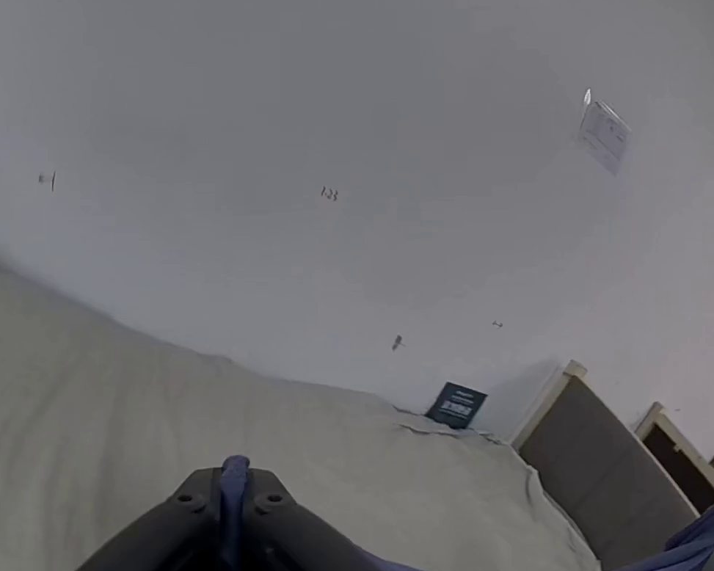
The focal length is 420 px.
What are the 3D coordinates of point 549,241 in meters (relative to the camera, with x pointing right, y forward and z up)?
(0.543, 1.107, 0.120)

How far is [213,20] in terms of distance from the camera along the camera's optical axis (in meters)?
0.73

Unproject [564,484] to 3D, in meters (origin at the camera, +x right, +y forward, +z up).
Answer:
(0.625, 1.034, -0.539)

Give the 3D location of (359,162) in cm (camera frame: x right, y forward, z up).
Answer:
(1.5, 91.9, 27.4)

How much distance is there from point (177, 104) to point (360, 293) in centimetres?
61.2

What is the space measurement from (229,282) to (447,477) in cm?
71.5

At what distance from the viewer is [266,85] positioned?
0.81 metres

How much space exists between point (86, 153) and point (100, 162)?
0.04m

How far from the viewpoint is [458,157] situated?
3.175 ft

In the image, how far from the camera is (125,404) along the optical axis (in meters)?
0.65

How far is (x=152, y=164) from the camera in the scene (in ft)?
2.66

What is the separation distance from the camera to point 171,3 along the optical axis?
27.35 inches

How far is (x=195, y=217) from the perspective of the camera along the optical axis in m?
0.87

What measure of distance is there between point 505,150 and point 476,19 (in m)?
0.32

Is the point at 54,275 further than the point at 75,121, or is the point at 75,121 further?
the point at 54,275

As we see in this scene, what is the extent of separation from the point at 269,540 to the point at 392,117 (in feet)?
3.07

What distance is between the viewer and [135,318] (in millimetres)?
918

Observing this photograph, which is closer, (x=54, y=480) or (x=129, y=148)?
(x=54, y=480)

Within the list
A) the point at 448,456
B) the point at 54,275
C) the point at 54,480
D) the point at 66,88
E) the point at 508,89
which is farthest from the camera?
the point at 448,456

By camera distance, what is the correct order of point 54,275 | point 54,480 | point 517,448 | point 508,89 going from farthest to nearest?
point 517,448 → point 508,89 → point 54,275 → point 54,480

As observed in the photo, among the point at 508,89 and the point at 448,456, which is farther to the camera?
the point at 448,456

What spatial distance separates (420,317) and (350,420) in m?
0.32

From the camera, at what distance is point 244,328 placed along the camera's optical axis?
99.1 cm
